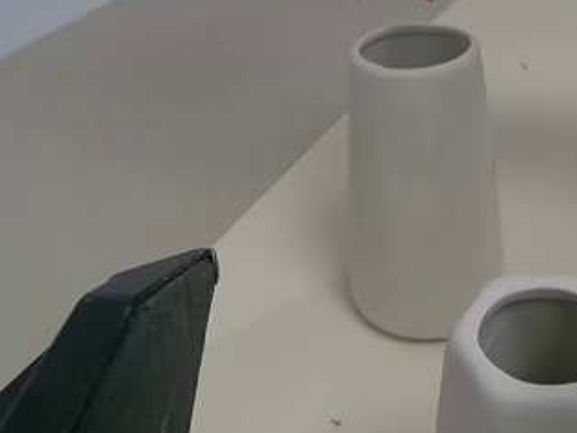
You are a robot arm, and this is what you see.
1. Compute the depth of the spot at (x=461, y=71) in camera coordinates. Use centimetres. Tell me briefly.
About 28.2 centimeters.
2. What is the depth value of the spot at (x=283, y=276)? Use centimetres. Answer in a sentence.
It's 40.2 centimeters away.
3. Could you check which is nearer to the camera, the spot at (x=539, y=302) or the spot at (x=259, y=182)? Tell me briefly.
the spot at (x=539, y=302)
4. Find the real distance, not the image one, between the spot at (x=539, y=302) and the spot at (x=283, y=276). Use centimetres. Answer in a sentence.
My estimate is 24.2 centimeters.
